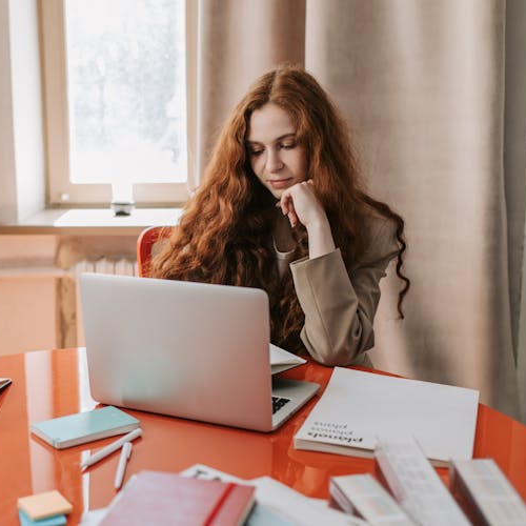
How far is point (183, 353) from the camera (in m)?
0.92
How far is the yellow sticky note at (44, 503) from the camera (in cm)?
72.7
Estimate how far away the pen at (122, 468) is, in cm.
82.9
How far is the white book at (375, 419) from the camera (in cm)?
94.9
